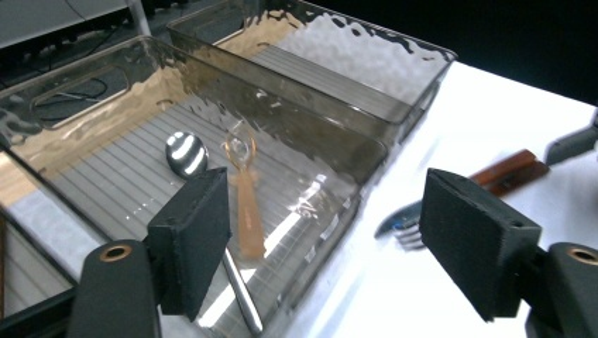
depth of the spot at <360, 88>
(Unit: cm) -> 38.5
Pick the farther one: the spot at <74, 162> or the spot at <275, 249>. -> spot at <74, 162>
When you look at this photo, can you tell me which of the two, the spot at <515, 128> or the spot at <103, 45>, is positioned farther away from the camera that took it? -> spot at <103, 45>
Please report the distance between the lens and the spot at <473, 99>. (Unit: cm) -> 38.0
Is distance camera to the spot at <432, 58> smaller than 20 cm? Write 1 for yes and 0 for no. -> 0
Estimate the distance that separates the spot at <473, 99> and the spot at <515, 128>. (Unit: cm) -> 6.0
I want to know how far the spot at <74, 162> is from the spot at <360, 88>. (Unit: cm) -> 31.8
